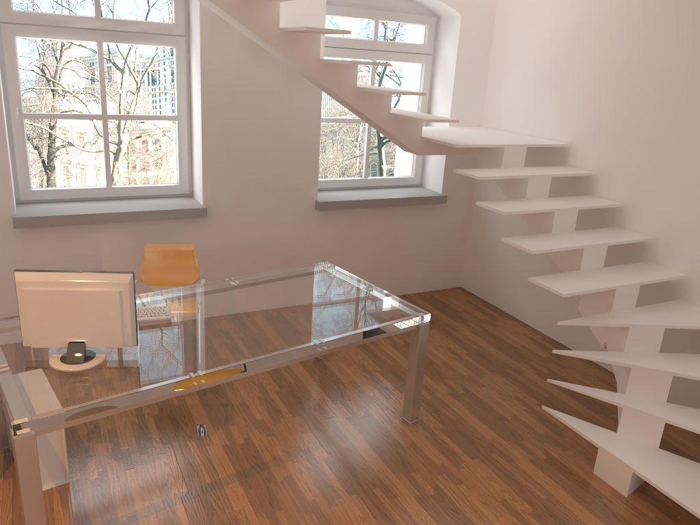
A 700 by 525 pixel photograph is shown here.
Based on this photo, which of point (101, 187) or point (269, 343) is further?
point (101, 187)

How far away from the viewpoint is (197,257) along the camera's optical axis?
16.1 feet

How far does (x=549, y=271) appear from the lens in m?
5.18

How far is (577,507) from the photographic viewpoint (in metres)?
3.20

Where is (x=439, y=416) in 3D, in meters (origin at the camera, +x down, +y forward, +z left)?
(1.00, 3.94, -0.58)

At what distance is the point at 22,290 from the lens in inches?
108

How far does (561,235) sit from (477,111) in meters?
1.99

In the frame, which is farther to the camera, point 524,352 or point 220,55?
point 524,352

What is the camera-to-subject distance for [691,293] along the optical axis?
405 centimetres

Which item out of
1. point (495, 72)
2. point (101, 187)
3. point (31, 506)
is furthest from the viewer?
point (495, 72)

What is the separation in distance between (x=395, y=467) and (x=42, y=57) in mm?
5048

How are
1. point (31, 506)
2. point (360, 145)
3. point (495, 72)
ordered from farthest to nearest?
point (360, 145)
point (495, 72)
point (31, 506)

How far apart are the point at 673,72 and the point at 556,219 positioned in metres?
1.22

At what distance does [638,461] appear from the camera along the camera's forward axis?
3301 millimetres

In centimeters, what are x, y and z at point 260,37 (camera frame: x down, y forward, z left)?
(-146, 393, 58)

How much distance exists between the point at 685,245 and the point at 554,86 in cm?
170

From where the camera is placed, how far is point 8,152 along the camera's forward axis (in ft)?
13.5

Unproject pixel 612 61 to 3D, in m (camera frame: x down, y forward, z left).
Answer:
(-1.47, 4.42, -1.92)

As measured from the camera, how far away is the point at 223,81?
4564 millimetres

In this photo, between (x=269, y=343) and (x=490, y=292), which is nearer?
(x=269, y=343)

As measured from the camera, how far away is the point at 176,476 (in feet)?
10.6

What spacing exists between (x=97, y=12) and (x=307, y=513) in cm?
368

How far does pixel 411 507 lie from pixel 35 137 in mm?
5099
